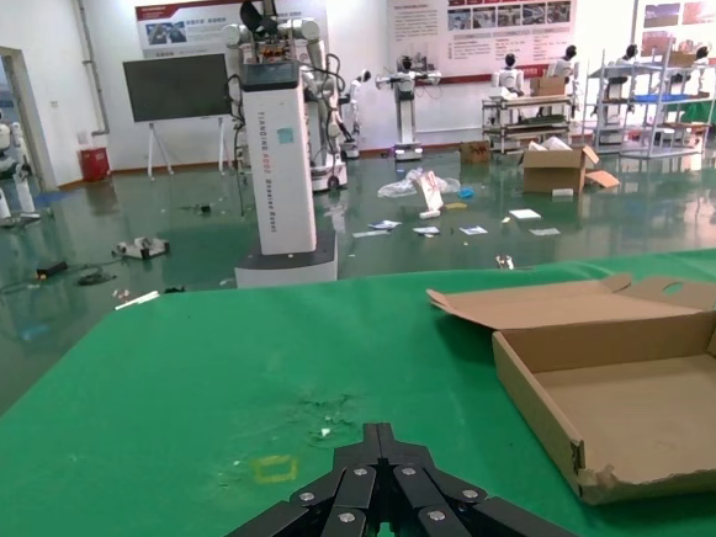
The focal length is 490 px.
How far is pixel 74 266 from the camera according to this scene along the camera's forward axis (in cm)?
331.3

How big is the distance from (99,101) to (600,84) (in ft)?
20.002

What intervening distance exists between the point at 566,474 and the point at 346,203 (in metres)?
4.130

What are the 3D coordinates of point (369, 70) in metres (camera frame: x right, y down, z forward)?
(0.140, -2.492, 6.036)

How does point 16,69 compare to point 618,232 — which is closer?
point 618,232

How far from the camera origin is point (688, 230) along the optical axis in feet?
10.273

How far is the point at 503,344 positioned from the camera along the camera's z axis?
47.7 centimetres

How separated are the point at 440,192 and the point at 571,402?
385.9 cm

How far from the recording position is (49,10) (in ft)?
17.852

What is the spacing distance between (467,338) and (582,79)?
6.313 metres

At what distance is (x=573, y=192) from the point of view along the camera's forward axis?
4171 millimetres

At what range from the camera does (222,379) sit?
0.542 m

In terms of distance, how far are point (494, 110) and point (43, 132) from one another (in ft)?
17.600

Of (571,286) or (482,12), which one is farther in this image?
(482,12)

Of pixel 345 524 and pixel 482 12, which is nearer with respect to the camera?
pixel 345 524

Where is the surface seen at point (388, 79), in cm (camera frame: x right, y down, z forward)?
(37.7, -231.2, 586.9)

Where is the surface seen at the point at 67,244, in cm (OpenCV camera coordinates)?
(-235.2, -19.4, 381.1)

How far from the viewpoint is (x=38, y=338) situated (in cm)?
240.2

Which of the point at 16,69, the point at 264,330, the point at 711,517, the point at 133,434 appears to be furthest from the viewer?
the point at 16,69

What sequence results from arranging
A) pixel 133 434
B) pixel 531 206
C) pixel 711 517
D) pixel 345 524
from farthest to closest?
pixel 531 206, pixel 133 434, pixel 711 517, pixel 345 524

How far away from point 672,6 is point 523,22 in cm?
161.6

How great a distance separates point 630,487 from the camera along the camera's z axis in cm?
32.4

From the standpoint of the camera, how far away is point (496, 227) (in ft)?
11.551
